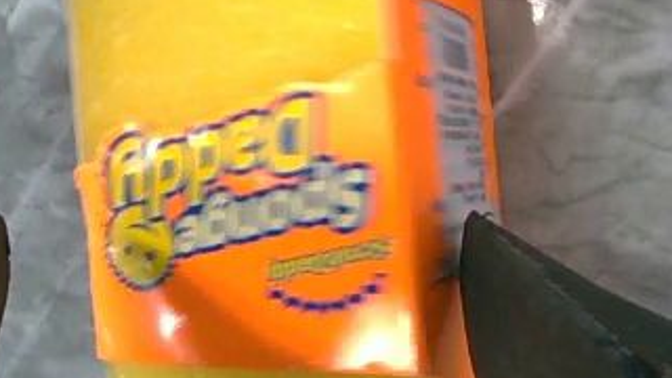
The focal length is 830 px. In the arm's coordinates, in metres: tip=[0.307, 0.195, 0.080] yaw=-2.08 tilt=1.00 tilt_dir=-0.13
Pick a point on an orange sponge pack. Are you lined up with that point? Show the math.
Orange sponge pack: pixel (276, 156)
Where the gripper would land if it went straight down: (235, 239)
Gap right in the picture: about 0.009 m
Gap up in the picture: about 0.015 m
Picture right, in the arm's axes = (cos(yaw), sin(yaw)) = (cos(-2.08), sin(-2.08)) = (-0.487, -0.873)
Picture up, in the arm's axes = (-sin(yaw), cos(yaw)) = (0.873, -0.487)
Move = gap right * picture right + gap up * picture up = 0.009 * (-0.487, -0.873) + 0.015 * (0.873, -0.487) = (0.009, -0.015) m
New position = tip + move = (0.307, 0.195) + (0.009, -0.015) = (0.316, 0.180) m
Length of the move = sqrt(0.009^2 + (-0.015)^2) = 0.017 m
Lined up (within 0.02 m)? 0.017 < 0.02, so yes
